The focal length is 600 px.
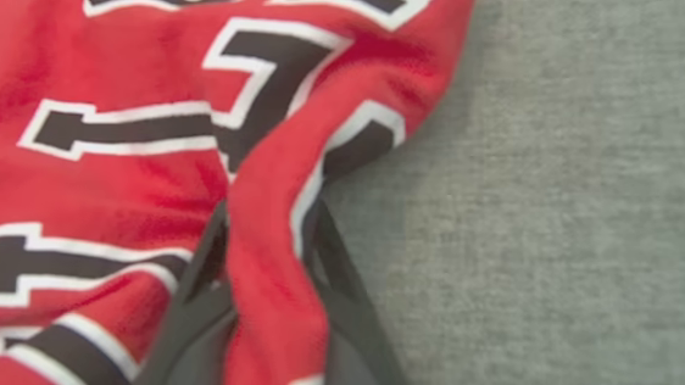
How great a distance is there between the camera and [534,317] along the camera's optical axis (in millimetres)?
97

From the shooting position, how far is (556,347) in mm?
95

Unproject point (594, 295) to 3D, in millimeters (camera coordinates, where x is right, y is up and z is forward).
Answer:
(37, -15, 96)

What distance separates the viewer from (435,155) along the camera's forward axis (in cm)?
11.1

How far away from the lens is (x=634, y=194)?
10.1 centimetres

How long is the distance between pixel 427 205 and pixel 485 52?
33 mm

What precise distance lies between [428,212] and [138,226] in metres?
0.05

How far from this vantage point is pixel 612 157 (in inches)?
4.10

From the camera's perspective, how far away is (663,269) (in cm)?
9.6

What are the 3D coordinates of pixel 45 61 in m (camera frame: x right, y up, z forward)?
(-0.072, 0.032, 0.135)

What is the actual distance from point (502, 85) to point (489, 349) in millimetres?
47

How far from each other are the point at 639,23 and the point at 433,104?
0.04m

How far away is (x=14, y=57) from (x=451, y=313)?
11.4cm

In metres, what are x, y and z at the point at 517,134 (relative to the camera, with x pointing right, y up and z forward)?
(0.030, 0.010, 0.109)

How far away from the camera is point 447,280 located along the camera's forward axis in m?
0.10

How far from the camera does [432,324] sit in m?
0.10

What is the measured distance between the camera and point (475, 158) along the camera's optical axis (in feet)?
0.36
